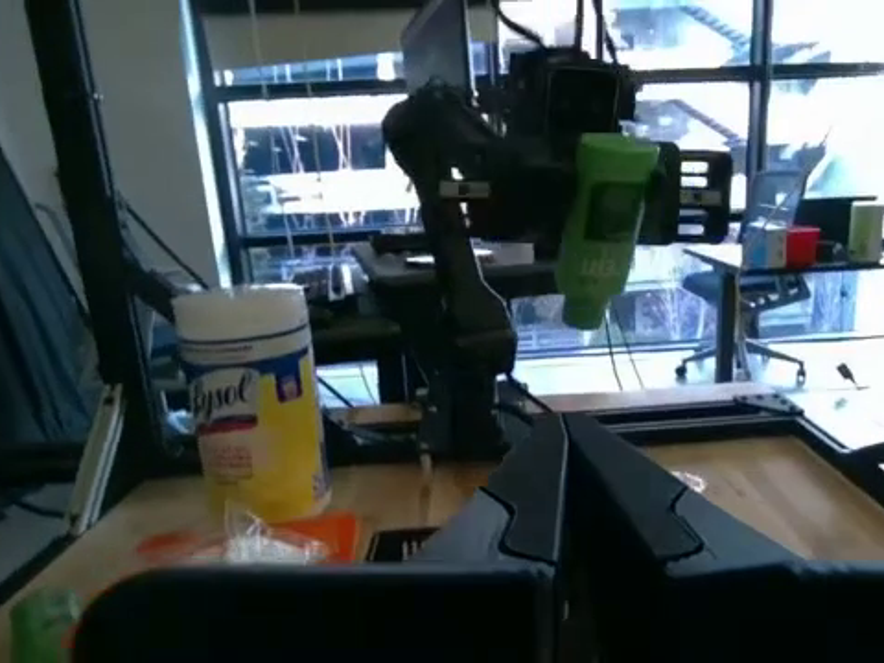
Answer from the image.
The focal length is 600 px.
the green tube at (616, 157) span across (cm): 3.6
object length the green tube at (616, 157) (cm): 9.9
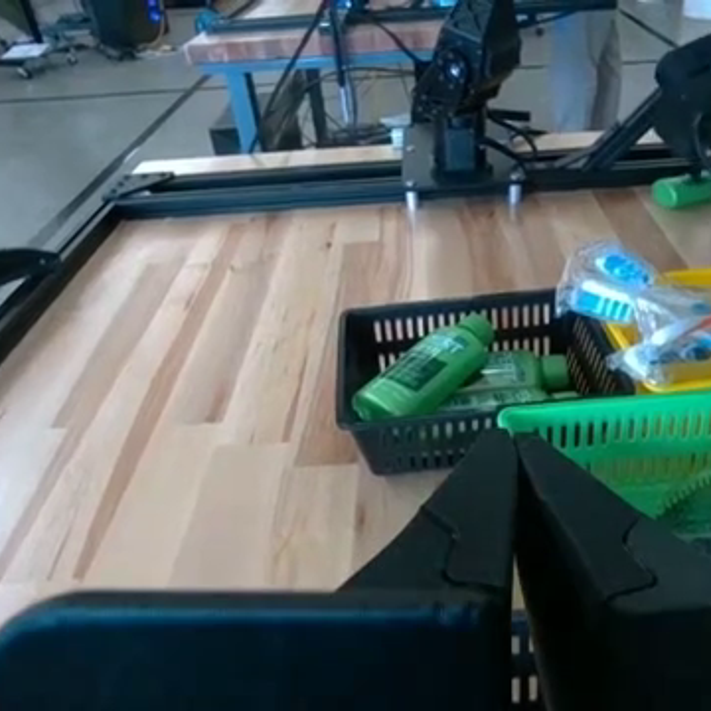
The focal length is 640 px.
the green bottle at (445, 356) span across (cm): 3.3
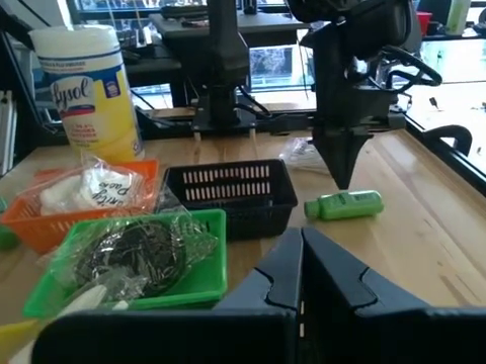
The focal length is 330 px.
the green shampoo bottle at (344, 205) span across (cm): 3.2
